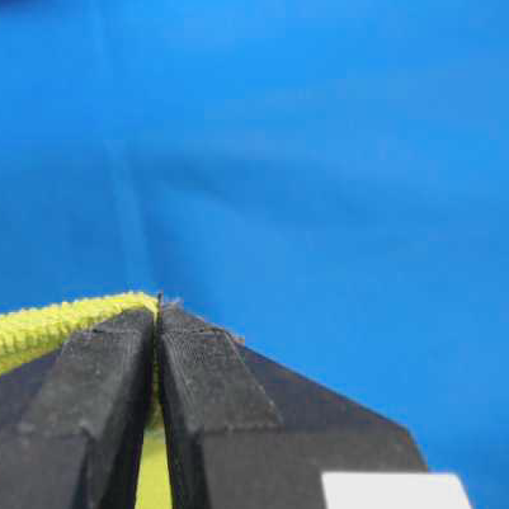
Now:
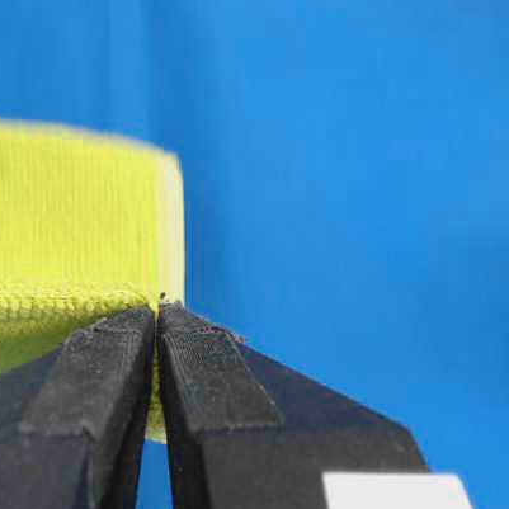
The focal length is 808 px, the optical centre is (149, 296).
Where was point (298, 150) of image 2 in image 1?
hidden
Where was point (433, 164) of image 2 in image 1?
[356, 396]
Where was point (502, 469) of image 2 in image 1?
out of view
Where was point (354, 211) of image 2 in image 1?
hidden
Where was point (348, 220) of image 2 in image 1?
hidden
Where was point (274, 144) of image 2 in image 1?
hidden
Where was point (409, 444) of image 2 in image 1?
on the gripper
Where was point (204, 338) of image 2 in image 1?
on the gripper
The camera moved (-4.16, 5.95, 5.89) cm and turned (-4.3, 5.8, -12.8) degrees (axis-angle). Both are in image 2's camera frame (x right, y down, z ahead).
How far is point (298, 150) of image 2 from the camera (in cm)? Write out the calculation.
Same point in image 1: hidden, so can't triangulate
Depth ≈ 21.3 cm
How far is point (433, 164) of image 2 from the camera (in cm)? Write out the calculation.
Same point in image 1: (356, 396)
Lens distortion: small
With the camera's turn undone = (356, 396) rotated by (4.3, -5.8, 12.8) degrees = (250, 367)
Shift in y = 367 - 164 = 203 px
Pixels from centre = 367 - 296 = 71 px
Depth = (focal length * move down - pixels from centre * move ahead) / shift = (808 * 5.95 - 71 * 5.89) / 203 = (4807.6 - 418.19) / 203 = 4389.41 / 203 = 21.6 cm
